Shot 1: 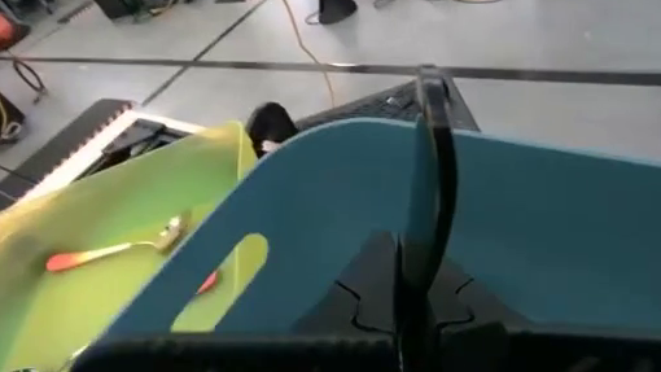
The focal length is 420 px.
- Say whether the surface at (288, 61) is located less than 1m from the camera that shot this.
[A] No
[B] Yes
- A
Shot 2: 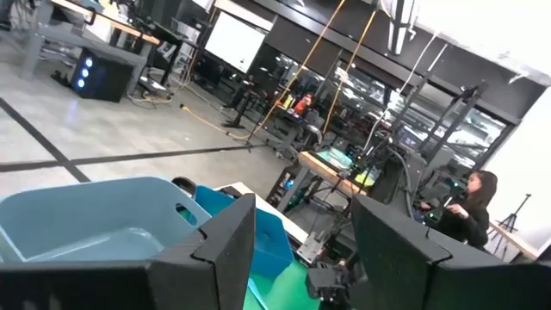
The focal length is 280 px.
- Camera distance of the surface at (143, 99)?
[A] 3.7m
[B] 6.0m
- A
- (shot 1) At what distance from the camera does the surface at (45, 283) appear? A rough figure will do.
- 0.4m
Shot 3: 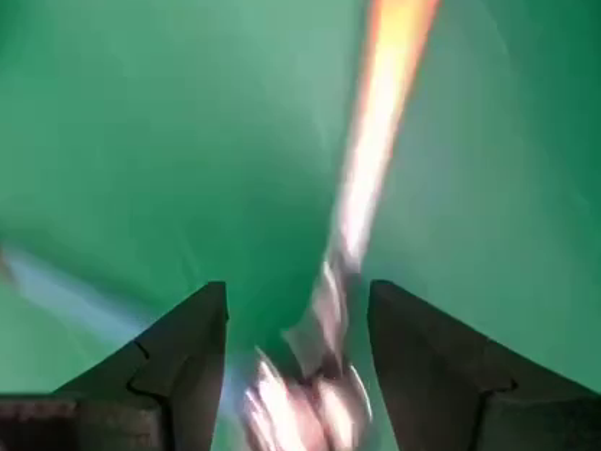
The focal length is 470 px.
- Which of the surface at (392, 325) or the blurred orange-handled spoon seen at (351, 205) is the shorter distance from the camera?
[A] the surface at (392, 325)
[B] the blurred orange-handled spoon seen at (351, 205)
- A
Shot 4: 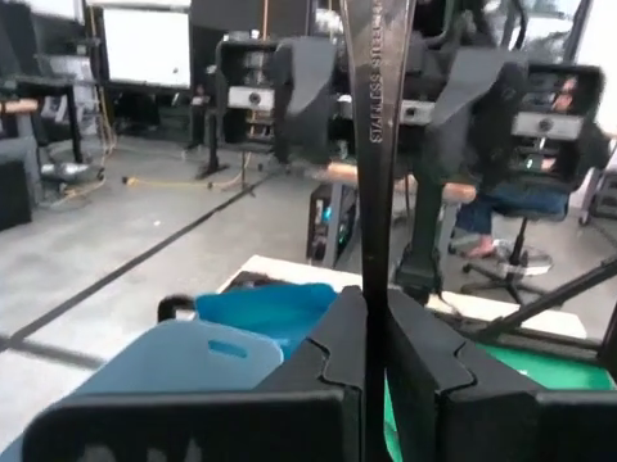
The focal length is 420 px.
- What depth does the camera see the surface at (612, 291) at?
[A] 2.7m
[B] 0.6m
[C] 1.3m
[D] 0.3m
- A
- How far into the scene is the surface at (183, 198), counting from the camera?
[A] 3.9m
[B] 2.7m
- A
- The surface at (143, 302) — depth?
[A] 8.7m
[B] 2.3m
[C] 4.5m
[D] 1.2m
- B
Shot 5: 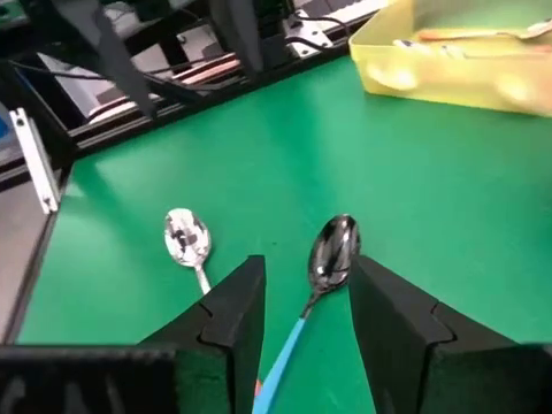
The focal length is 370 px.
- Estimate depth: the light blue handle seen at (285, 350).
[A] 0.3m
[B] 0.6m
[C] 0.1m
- A
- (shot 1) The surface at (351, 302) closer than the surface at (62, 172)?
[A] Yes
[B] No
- A
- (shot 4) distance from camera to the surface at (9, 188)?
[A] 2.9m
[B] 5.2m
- A
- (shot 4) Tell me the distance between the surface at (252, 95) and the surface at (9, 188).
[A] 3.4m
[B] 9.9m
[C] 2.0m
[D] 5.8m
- A
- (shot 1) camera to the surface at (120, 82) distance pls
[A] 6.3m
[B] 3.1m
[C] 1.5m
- B
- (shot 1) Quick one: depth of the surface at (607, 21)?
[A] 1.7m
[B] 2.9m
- A
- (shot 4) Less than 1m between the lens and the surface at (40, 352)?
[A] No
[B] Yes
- A
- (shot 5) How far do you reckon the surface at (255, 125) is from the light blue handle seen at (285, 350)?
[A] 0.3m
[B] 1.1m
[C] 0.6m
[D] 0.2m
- A
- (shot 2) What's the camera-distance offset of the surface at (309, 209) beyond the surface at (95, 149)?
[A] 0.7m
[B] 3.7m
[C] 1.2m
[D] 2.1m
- A
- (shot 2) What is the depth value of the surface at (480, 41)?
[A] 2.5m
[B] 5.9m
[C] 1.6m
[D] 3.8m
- D
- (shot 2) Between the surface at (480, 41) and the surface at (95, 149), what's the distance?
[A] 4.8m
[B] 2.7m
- A
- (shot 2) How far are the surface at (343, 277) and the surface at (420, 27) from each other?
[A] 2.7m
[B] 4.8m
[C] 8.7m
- B
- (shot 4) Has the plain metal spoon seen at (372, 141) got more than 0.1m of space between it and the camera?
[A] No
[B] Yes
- A
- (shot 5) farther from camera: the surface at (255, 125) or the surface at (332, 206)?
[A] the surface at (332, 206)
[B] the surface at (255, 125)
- B
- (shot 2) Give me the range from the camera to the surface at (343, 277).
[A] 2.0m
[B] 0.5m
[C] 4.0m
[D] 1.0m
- B
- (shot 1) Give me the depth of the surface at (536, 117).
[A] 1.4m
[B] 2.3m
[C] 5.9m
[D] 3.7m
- A
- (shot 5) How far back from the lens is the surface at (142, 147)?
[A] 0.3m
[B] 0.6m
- B
